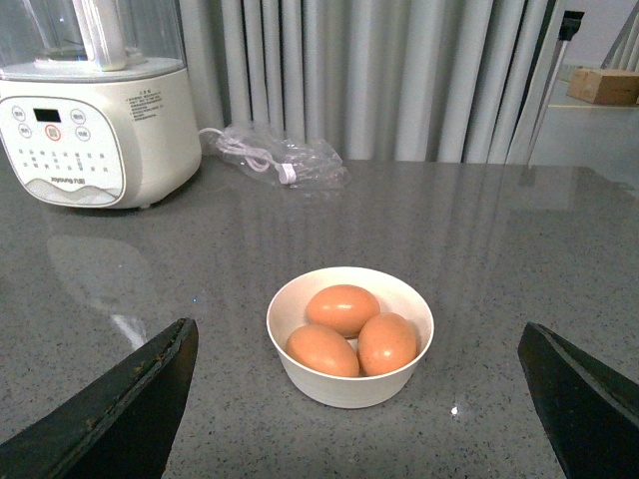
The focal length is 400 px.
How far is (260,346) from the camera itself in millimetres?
325

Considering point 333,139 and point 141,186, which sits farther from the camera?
point 333,139

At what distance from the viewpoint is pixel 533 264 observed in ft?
1.43

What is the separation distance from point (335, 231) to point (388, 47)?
0.37m

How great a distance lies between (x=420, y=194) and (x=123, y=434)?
1.882 ft

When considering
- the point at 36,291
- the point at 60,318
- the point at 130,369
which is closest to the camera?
the point at 130,369

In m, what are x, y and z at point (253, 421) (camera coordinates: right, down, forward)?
(-0.045, 0.119, 0.266)

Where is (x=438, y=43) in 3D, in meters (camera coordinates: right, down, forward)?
(0.189, -0.322, 0.630)

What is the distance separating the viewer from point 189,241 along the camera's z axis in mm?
469

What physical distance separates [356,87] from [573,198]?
1.277ft

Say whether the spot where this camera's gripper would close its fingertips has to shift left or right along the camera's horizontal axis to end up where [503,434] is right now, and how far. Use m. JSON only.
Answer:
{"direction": "right", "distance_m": 0.113}

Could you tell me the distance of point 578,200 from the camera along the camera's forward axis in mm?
592

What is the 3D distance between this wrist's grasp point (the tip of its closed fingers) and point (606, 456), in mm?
56

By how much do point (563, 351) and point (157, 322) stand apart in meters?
0.33

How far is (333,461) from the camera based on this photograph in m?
0.24

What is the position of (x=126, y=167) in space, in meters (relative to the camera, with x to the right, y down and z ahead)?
(-0.232, -0.093, 0.473)

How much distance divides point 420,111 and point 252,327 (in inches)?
20.41

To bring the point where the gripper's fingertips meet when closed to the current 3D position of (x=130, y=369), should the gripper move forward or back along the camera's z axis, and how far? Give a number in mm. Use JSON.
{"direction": "back", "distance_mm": 24}

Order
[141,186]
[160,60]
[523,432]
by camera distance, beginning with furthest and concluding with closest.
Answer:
[160,60]
[141,186]
[523,432]

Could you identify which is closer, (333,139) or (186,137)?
(186,137)

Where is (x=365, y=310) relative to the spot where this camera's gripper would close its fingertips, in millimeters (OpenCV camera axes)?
(27, 28, 202)

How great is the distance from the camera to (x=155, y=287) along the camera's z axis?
391 millimetres

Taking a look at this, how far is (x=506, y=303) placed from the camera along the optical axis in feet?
1.24

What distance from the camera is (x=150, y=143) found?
0.49m

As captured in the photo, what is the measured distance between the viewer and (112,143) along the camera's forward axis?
0.45 m

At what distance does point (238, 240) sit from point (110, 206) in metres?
0.17

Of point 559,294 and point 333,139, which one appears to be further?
point 333,139
